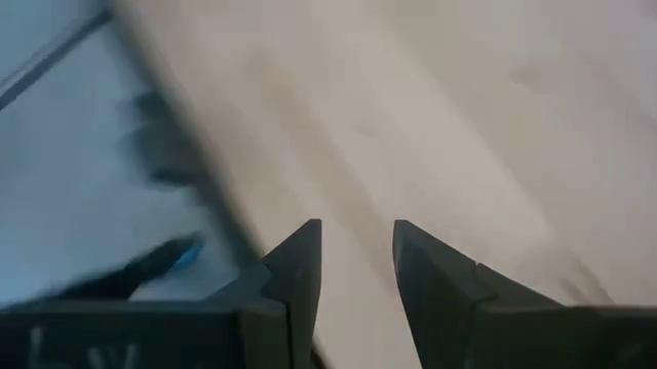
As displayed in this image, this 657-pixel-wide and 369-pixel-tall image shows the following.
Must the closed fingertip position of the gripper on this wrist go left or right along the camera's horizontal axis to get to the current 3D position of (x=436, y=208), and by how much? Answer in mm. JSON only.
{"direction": "right", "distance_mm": 70}

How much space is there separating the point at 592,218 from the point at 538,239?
36mm

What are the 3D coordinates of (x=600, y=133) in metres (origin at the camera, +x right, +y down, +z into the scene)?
(0.187, -0.035, 0.229)

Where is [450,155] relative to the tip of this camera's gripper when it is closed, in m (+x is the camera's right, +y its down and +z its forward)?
(0.081, -0.040, 0.143)

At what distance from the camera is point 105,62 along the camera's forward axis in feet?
1.156

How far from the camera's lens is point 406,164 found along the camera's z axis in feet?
0.851

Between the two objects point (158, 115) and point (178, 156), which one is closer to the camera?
point (178, 156)

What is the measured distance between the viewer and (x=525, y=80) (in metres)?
0.246

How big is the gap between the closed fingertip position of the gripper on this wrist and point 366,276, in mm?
156

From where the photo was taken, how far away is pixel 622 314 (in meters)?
0.036

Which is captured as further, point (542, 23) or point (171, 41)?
point (171, 41)

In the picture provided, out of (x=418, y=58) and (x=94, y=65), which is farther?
(x=94, y=65)

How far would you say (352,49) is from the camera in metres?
0.285

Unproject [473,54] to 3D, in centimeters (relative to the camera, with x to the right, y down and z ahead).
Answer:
(11.3, -10.0, 25.8)

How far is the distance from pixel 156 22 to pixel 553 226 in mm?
403

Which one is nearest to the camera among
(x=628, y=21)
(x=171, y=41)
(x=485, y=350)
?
(x=485, y=350)

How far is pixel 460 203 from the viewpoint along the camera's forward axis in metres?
0.245

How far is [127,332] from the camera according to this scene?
0.035m

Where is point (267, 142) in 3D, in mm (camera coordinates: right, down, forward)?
(-52, -36, 293)

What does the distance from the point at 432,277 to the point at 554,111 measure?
22.4 centimetres

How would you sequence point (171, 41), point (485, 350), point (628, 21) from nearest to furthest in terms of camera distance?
point (485, 350), point (628, 21), point (171, 41)

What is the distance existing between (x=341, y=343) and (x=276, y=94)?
21.2cm

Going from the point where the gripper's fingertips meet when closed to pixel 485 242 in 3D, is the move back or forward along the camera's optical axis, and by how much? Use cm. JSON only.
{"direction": "forward", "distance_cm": 12.8}

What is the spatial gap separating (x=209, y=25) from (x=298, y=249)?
0.318m

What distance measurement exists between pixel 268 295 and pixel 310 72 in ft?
0.850

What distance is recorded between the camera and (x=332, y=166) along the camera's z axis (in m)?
0.274

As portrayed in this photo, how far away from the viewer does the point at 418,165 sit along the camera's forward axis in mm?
257
